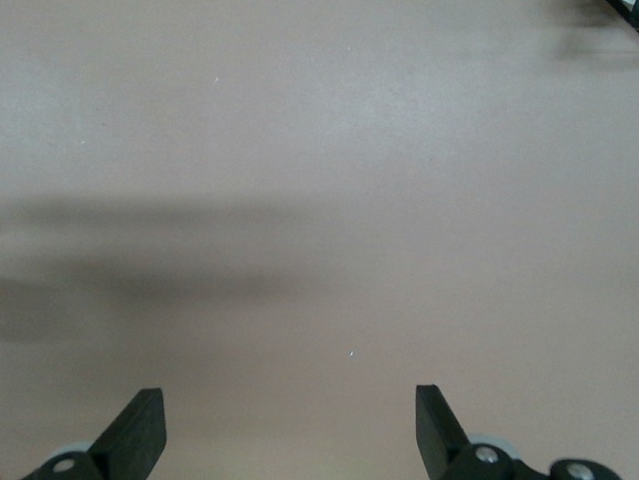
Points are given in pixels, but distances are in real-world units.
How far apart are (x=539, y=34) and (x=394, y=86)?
189mm

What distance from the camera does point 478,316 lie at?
592 millimetres

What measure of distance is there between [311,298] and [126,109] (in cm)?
33.9

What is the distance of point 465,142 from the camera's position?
1.789 ft

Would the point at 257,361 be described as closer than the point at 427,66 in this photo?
No

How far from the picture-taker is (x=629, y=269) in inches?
22.88

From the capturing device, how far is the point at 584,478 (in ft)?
0.31

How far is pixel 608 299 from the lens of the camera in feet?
1.93

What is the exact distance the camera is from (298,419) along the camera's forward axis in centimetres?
61.9

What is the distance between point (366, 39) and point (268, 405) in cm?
51.1

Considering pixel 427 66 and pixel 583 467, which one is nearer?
pixel 583 467

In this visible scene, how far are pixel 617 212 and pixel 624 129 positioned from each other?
0.11 m

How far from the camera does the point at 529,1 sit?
0.51 metres

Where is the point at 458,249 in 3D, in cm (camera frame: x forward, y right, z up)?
(57.3, 18.7, -1.3)

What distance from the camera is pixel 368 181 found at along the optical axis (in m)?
0.55

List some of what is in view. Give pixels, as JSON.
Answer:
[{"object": "wire rack", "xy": [638, 8]}]

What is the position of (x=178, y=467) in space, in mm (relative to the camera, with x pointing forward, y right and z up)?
(632, -210, -338)

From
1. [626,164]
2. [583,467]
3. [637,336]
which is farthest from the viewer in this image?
[637,336]
